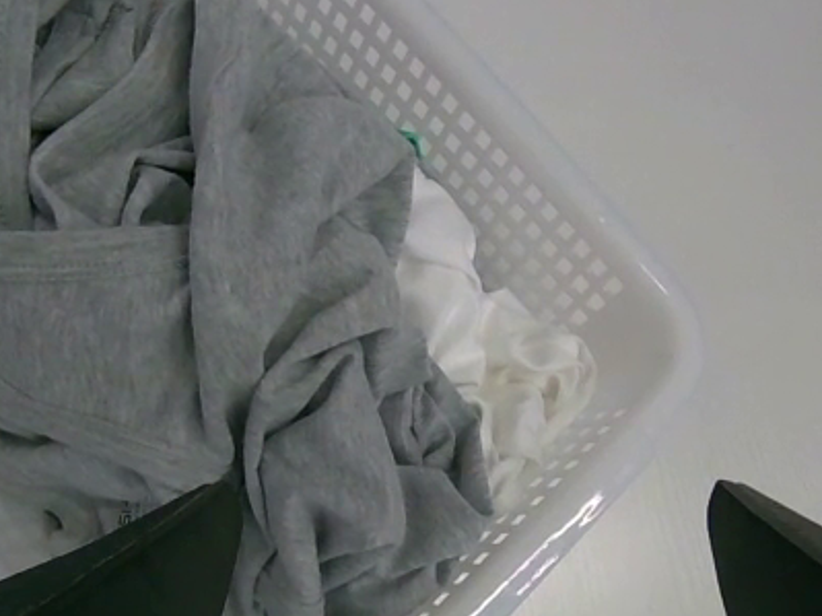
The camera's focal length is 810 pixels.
On which side of the white garment seen at (514,365) do the gripper's jaws appear in the photo, left or right?
Answer: left
In which horizontal direction must the cloth seen at (126,211) be translated to be centred in the frame?
Answer: right
Which way does the white garment seen at (514,365) have to go in the picture to reach the cloth seen at (126,211)? Up or down?
Answer: up
Would the gripper's fingertips pass the cloth seen at (126,211) on a forward move of 0.2 m? (yes/no)
Answer: yes
